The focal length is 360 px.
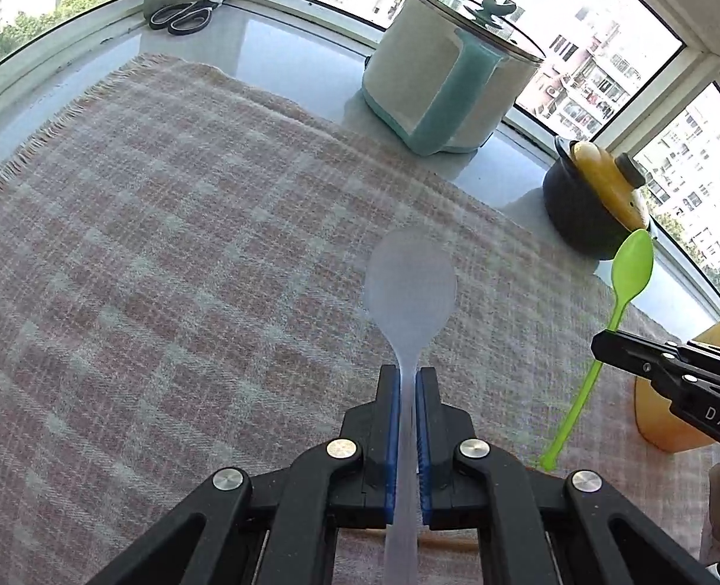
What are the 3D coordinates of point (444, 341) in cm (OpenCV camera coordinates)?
(6.1, 3.6, 25.9)

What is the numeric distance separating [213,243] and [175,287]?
0.135 ft

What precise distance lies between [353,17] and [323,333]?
0.500 metres

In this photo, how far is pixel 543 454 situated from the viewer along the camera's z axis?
238 mm

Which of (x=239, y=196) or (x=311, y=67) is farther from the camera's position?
(x=311, y=67)

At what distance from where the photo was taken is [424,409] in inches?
3.74

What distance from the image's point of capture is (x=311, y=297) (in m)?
0.239

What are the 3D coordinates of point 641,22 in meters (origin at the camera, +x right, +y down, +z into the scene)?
(0.384, -0.389, 0.287)

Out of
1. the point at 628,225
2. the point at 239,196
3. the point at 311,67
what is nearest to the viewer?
the point at 239,196

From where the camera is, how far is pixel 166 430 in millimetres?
169

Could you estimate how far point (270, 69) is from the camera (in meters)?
0.354

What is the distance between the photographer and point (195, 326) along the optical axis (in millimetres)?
203

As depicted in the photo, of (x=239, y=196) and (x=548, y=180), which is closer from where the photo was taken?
(x=239, y=196)

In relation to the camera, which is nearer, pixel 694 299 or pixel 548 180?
pixel 548 180

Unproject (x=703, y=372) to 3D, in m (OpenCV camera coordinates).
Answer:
(0.165, 0.041, 0.114)

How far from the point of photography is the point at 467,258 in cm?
30.8

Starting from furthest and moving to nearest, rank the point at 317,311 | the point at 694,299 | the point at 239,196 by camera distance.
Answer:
the point at 694,299, the point at 239,196, the point at 317,311

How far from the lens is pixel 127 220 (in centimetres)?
21.5

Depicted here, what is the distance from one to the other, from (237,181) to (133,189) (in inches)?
3.32

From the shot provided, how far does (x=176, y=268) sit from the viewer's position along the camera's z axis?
21.5cm

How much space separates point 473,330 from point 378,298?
0.159 metres

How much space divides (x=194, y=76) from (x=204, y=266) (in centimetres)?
23.3

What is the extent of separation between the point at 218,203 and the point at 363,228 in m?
0.114
